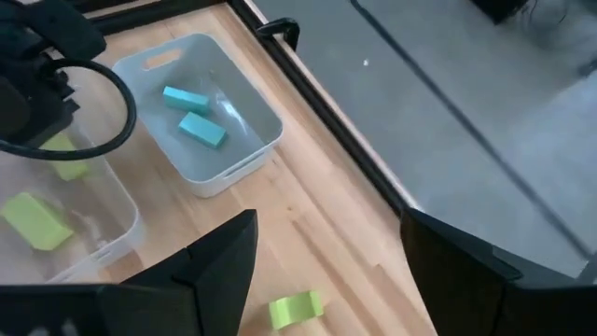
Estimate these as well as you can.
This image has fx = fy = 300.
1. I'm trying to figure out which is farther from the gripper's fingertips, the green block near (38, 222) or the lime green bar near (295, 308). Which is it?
The green block
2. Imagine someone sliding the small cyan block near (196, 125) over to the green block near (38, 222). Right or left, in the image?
Left
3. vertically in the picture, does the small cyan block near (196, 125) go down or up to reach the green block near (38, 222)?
Down
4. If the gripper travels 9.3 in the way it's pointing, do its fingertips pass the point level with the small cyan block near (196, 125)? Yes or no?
No
